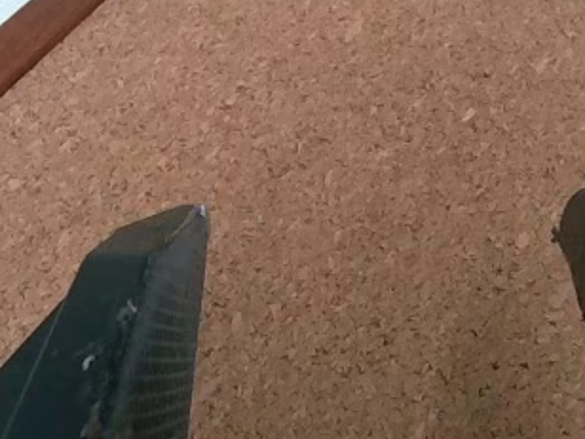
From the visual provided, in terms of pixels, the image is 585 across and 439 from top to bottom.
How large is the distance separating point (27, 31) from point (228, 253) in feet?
0.315

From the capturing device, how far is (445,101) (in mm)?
180

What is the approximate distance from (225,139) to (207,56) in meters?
0.030

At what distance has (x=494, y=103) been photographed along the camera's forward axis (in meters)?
0.179

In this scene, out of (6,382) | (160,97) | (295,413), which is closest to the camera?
(6,382)

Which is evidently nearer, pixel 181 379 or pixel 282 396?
pixel 181 379

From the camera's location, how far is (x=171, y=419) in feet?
0.285

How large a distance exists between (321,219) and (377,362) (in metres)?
0.035

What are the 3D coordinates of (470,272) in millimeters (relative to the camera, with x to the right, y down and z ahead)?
(37, 11, 154)

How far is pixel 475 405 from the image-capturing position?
139 mm

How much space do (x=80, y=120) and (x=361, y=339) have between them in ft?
0.299

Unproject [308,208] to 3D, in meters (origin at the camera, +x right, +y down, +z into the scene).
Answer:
(0.004, -0.003, 0.167)

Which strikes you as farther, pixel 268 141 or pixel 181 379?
pixel 268 141

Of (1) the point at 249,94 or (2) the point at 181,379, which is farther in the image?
(1) the point at 249,94

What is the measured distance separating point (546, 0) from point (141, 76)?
111 millimetres

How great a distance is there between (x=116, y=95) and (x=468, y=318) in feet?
0.342

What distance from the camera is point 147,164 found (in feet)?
0.585

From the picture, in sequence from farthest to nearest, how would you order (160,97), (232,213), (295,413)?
(160,97), (232,213), (295,413)

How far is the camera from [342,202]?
0.547ft

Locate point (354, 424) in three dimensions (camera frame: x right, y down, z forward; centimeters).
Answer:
(1.1, 3.7, 14.0)

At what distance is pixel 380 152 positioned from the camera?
0.570ft

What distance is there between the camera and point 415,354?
14.6cm

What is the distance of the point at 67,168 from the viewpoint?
0.592ft
